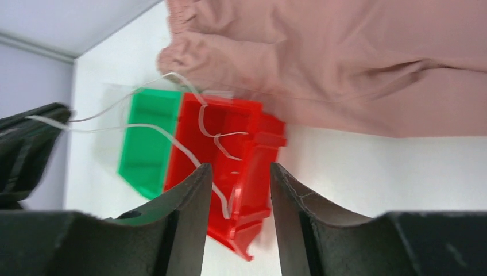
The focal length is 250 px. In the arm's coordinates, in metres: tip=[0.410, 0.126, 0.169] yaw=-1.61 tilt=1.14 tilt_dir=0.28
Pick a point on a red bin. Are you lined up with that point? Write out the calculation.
Red bin: at (246, 184)
Where the gripper would land if it went straight down: (322, 171)
Gap right in the picture ≈ -0.057 m
Gap up in the picture ≈ -0.013 m
Picture right, in the arm's axes = (cos(yaw), sin(yaw)) = (cos(-1.61), sin(-1.61)) = (-0.039, -0.999)
Picture up, in the arm's axes = (-sin(yaw), cos(yaw)) = (0.999, -0.039)
Move = gap right × picture right + gap up × picture up = -0.057 × (-0.039, -0.999) + (-0.013) × (0.999, -0.039) = (-0.011, 0.057) m
New position = tip + move = (0.410, 0.126) + (-0.011, 0.057) = (0.399, 0.183) m
Distance to move = √((-0.011)² + 0.057²) = 0.058 m
Lined up (within 0.02 m)? 0.058 ≥ 0.02, so no
